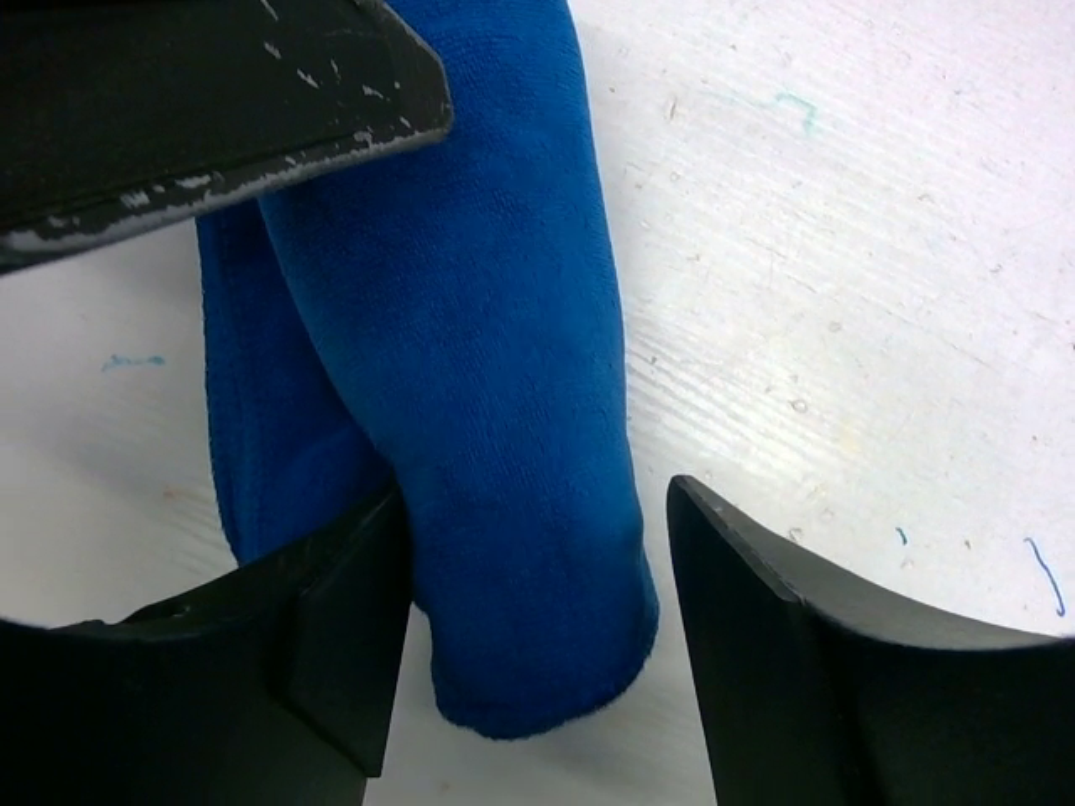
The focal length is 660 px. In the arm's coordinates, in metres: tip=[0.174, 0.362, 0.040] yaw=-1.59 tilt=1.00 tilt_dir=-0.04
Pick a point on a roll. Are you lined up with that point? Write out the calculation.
Roll: at (487, 387)
Spot straight below the gripper: (544, 492)
Error right in the image ≈ -0.012 m
Error up in the image ≈ 0.020 m
Image right, in the arm's axes = (cos(yaw), sin(yaw)) = (cos(-1.59), sin(-1.59)) = (-0.019, -1.000)
Image up, in the arm's axes = (-sin(yaw), cos(yaw)) = (1.000, -0.019)
Move = error right × image right + error up × image up = -0.012 × (-0.019, -1.000) + 0.020 × (1.000, -0.019) = (0.020, 0.012) m
New position = tip + move = (0.174, 0.362) + (0.020, 0.012) = (0.194, 0.374) m
Length of the move = √(0.020² + 0.012²) = 0.023 m
Lined up (within 0.02 m)? 0.023 ≥ 0.02, so no
